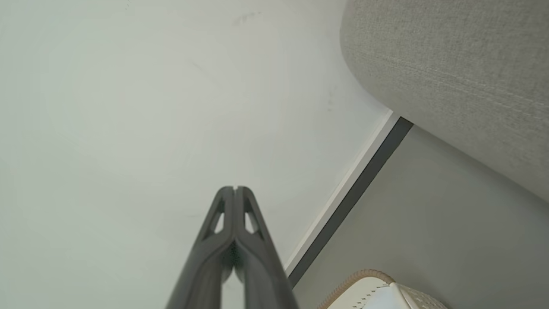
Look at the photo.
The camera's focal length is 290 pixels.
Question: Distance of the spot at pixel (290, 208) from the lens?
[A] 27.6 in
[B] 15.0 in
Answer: [A]

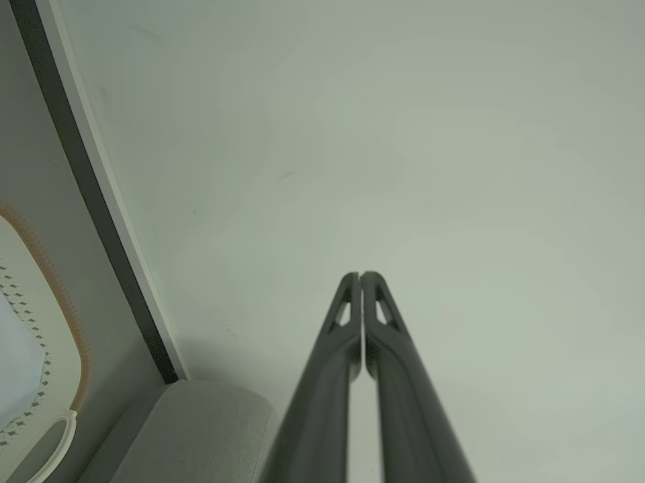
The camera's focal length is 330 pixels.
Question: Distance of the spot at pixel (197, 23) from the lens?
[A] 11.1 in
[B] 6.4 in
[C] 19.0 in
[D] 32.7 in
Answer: [C]

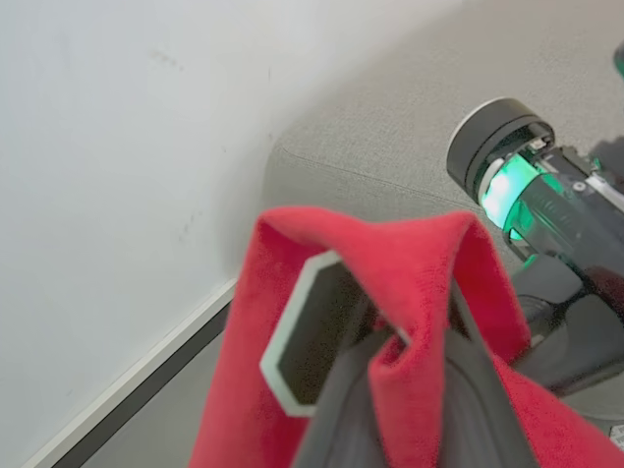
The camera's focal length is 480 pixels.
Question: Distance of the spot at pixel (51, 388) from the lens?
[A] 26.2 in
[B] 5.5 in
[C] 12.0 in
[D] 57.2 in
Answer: [A]

